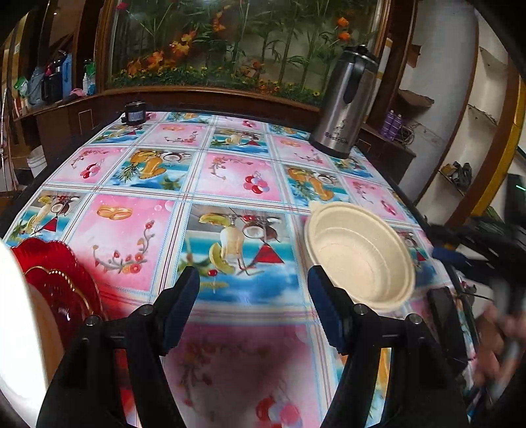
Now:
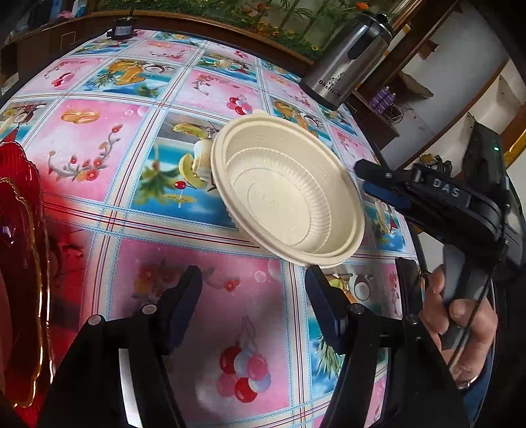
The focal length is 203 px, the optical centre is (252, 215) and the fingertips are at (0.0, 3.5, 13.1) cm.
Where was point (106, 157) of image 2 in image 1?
[145, 253]
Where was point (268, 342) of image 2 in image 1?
[299, 393]
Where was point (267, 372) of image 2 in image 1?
[299, 417]
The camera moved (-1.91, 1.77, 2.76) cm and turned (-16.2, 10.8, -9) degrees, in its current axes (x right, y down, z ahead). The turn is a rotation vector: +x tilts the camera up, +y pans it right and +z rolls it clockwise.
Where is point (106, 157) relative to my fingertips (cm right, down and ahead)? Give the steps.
Same point in image 1: (145, 253)
Lens distortion: too large to triangulate
Estimated depth ~ 13.6 cm
Right of the camera ~ -12.6 cm
Down from the camera ~ -5.0 cm
From the fingertips = (right, down, depth) - fingertips = (-12.6, -5.0, 13.6) - (0.0, 3.5, 13.1) = (-12.6, -8.5, 0.5) cm
Between the fingers? no
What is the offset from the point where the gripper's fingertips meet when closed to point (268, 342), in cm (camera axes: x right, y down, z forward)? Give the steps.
Same point in image 1: (299, 393)
Lens distortion: too large to triangulate
Estimated depth ~ 12.6 cm
Right of the camera ~ 1.1 cm
Down from the camera ~ 9.2 cm
From the fingertips = (right, down, depth) - fingertips = (1.1, 9.2, 12.6) - (0.0, 3.5, 13.1) = (1.1, 5.7, -0.5) cm
Between the fingers? no
